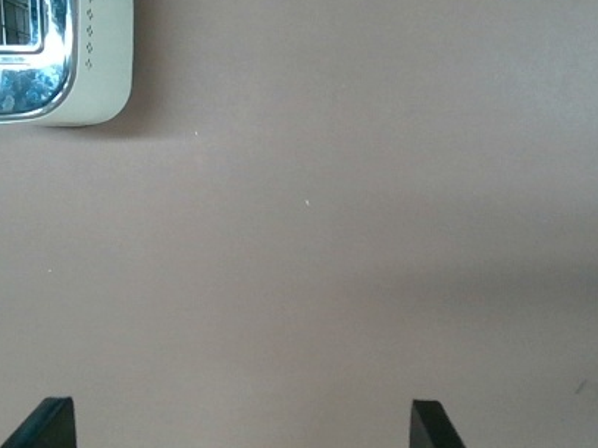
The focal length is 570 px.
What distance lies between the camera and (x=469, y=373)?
63.6 cm

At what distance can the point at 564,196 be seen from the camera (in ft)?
2.008

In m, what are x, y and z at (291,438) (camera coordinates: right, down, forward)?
(-0.009, 0.242, 0.644)

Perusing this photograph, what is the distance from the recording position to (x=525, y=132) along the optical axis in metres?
0.603

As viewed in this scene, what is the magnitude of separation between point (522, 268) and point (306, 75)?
310 mm

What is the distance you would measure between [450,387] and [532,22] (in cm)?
39.8

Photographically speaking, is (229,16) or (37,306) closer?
(229,16)

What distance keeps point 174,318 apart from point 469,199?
34.5 centimetres

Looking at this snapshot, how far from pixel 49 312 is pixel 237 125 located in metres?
0.295

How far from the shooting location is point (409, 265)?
620mm

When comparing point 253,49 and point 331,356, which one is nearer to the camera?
point 253,49

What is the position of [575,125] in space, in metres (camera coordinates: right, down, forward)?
(0.289, -0.103, 0.603)

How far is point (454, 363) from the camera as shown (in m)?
0.634

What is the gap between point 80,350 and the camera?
2.067 ft

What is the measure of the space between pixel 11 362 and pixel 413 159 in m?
0.501

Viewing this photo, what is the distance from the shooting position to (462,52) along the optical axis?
1.944 ft

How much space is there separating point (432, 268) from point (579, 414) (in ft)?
0.777

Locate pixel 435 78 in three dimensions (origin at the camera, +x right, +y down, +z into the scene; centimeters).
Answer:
(14.2, -15.1, 59.6)

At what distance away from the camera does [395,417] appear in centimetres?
64.2

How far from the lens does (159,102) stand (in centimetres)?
59.7
